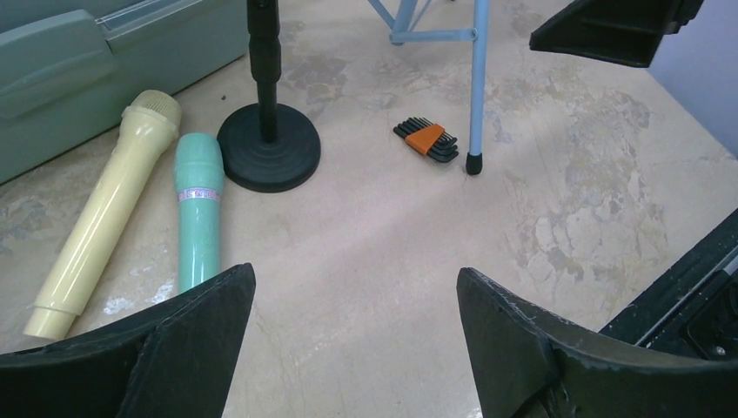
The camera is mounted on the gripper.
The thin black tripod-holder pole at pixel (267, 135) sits 27 cm from the gripper's fingertips.
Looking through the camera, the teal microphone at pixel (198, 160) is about 34 cm away.
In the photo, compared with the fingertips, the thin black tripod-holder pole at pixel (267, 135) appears higher.
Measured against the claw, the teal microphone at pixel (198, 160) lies left.
